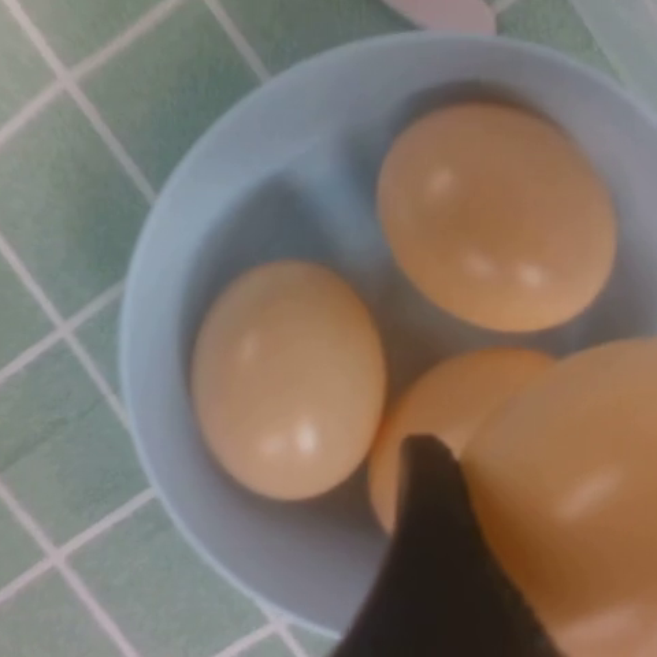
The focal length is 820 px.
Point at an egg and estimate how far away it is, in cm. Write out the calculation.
Position in the image: (498, 215)
Edges: (420, 121), (576, 315)
Size in the image = sqrt((576 - 420)^2 + (315 - 121)^2) = 249 px
Actual size ≈ 5.4 cm
Distance from the camera = focal length * actual size / size in the image = 820 * 5.4 / 249 = 17.8 cm
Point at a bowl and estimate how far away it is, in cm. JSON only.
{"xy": [275, 185], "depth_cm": 20.5}
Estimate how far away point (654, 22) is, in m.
0.198
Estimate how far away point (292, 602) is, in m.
0.180
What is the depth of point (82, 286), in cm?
22.3
